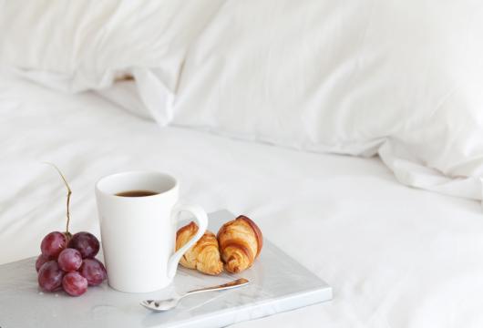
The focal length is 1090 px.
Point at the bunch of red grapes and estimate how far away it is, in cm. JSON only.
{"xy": [69, 262], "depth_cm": 105.1}
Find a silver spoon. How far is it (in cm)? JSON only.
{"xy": [176, 299], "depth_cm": 104.3}
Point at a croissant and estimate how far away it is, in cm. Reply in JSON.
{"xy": [240, 243], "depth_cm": 109.9}
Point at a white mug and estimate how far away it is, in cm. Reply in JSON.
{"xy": [142, 230], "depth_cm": 104.9}
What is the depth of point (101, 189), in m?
1.069
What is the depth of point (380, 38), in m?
1.422
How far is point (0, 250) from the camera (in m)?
1.223
